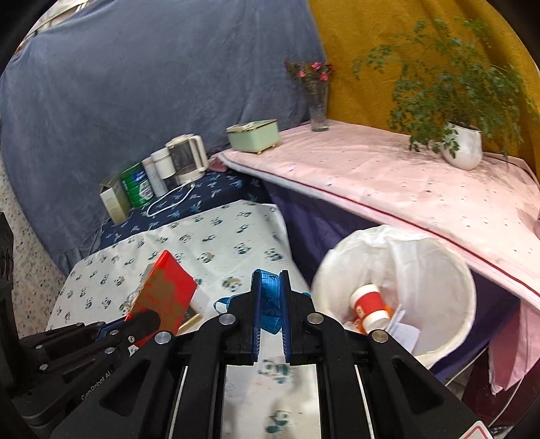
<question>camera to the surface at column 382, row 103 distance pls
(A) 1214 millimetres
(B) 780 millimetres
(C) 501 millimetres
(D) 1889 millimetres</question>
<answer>B</answer>
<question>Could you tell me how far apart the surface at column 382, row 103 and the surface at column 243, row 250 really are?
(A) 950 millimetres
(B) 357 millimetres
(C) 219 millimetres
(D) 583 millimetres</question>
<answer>A</answer>
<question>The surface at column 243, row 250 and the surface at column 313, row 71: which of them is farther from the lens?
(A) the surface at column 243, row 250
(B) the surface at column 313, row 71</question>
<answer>B</answer>
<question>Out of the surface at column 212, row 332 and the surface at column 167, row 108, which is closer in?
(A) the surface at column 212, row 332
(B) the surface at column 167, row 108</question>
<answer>A</answer>
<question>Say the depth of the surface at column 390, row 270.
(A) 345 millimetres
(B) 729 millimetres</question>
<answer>A</answer>
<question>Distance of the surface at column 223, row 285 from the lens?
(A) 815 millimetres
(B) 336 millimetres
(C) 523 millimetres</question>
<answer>B</answer>
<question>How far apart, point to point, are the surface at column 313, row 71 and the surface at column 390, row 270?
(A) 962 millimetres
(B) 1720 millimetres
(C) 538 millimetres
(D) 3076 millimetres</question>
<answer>A</answer>
